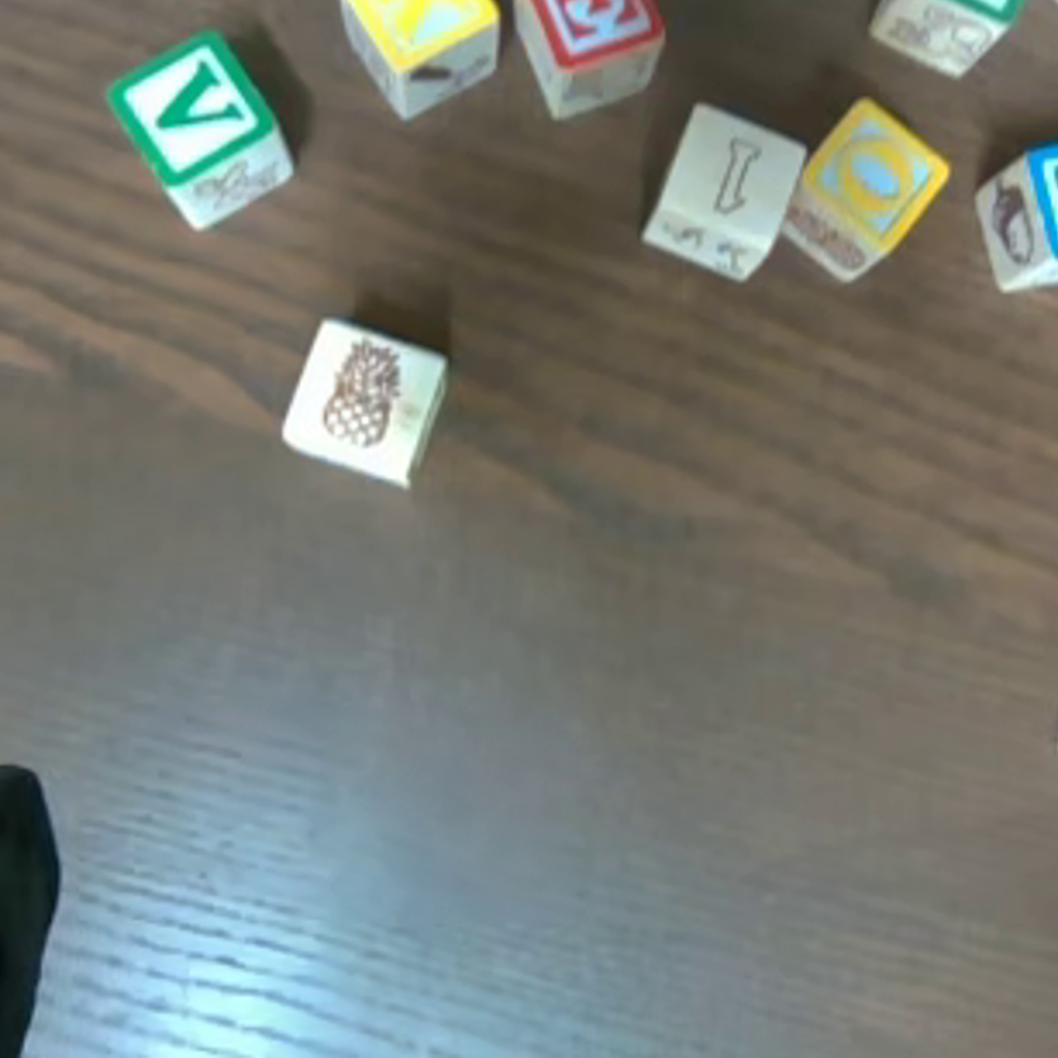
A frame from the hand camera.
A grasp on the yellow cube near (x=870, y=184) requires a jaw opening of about 1.5 inches.
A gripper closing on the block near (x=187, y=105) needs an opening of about 1.2 inches.
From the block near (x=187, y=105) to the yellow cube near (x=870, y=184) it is 6.5 inches.
